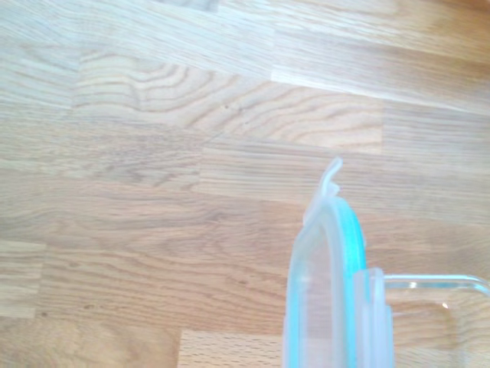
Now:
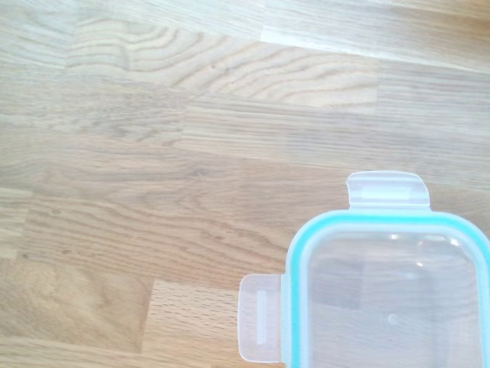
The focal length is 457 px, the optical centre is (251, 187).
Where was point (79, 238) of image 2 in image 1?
[100, 291]
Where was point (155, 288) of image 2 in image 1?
[183, 338]
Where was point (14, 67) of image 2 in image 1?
[14, 106]
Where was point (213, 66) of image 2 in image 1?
[227, 106]
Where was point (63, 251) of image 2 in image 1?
[85, 306]
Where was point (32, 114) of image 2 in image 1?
[39, 159]
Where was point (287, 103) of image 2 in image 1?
[300, 144]
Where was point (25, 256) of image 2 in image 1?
[44, 314]
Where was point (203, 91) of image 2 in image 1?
[218, 132]
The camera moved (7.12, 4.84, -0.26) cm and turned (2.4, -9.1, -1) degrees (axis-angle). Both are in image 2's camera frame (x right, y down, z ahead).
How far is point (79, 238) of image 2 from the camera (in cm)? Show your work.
In image 1: (100, 291)
Lens distortion: small
Corrected for the turn = (100, 291) rotated by (-2.4, 9.1, 1) degrees = (174, 305)
Disparity in x = 174 - 79 = 95 px
Pixels from centre = 174 - 251 = -77 px
Depth = (focal length * move right - pixels from centre * move ahead) / disparity = (457 * 7.12 - (-77) * (-0.26)) / 95 = (3253.84 - 20.02) / 95 = 3233.82 / 95 = 34.0 cm
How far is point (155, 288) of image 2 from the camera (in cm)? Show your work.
In image 1: (183, 338)
Lens distortion: small
Corrected for the turn = (183, 338) rotated by (-2.4, 9.1, 1) degrees = (253, 357)
Disparity in x = 253 - 155 = 98 px
Pixels from centre = 253 - 251 = 2 px
Depth = (focal length * move right - pixels from centre * move ahead) / disparity = (457 * 7.12 - 2 * (-0.26)) / 98 = (3253.84 - (-0.52)) / 98 = 3254.36 / 98 = 33.2 cm
